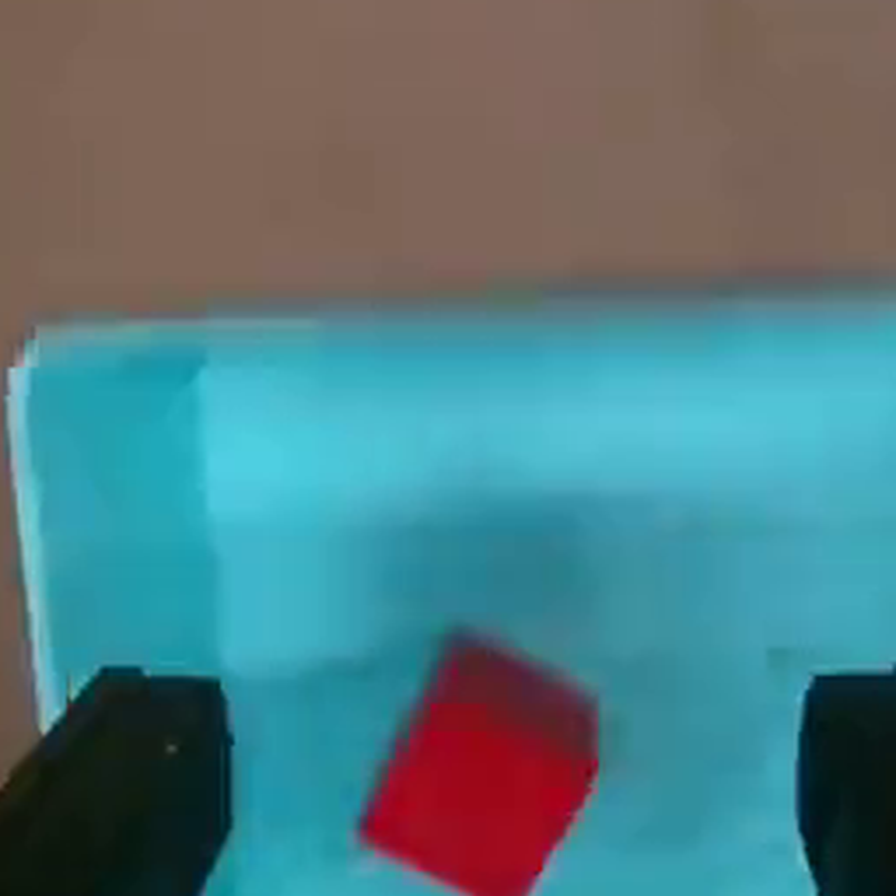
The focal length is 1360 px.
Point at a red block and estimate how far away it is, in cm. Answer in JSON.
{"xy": [484, 782], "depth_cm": 34.8}
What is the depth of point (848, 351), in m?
0.39
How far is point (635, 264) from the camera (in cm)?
38.7
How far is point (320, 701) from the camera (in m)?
0.40
